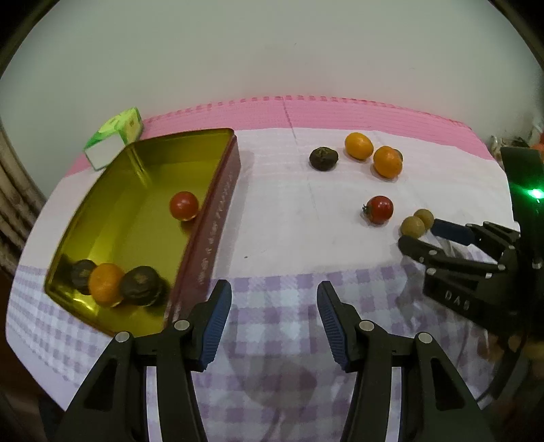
At which pixel can you see a red tomato, and how far away, in inches?
(x=184, y=206), 7.3 inches
How much distance separates the camera from point (x=167, y=202)? I need it in inches.
8.8
Locate a gold-lined toffee tin and estimate the distance from the camera (inches).
(x=112, y=190), 8.7 inches
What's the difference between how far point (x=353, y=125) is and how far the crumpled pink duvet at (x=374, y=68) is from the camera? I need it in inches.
No crumpled pink duvet in view
